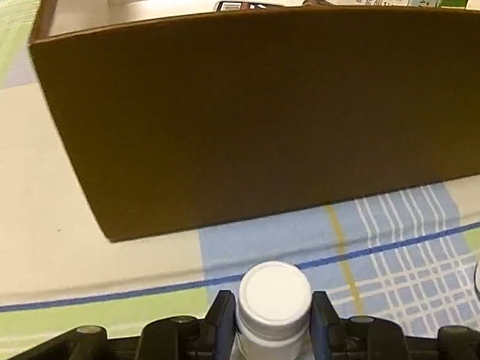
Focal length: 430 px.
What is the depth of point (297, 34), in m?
0.14
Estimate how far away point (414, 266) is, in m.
0.22
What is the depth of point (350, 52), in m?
0.15
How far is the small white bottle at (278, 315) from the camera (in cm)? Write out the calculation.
Real size ~ 2.3 cm
Opposite edges: (236, 312), (309, 318)
Size in the image = sqrt((309 - 236)**2 + (318 - 312)**2) = 73 px
Distance from the camera = focal length * real size / size in the image = 430 * 2.3 / 73 = 13.5 cm
